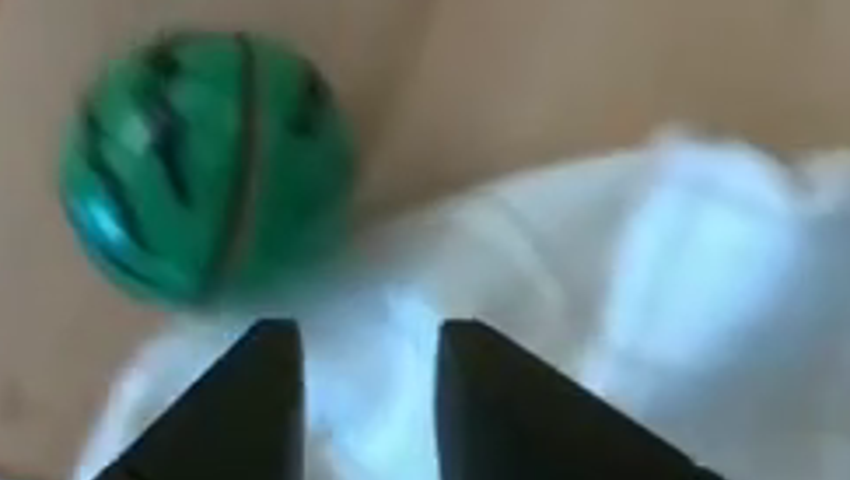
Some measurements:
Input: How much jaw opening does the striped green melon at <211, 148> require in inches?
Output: 2.2 inches
